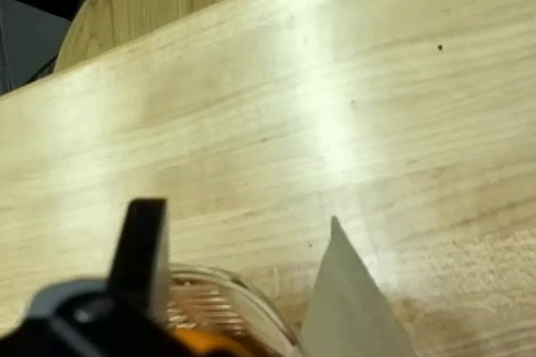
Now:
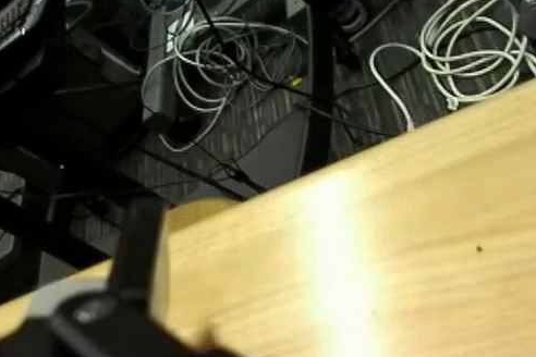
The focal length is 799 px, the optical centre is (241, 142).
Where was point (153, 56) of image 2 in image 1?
out of view
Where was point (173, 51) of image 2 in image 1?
out of view
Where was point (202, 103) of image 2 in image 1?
out of view
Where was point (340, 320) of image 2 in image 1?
[323, 109]
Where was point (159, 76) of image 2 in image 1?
out of view
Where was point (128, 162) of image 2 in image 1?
out of view
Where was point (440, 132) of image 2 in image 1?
out of view
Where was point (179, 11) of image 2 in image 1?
out of view
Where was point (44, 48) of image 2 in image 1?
out of view
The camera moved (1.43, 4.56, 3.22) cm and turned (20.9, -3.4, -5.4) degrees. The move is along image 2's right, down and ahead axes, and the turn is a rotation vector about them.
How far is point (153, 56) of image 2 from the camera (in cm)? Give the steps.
In image 1: out of view, so can't triangulate
Estimated depth: about 227.1 cm
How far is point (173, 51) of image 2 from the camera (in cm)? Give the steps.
In image 1: out of view, so can't triangulate
Estimated depth: about 218.5 cm
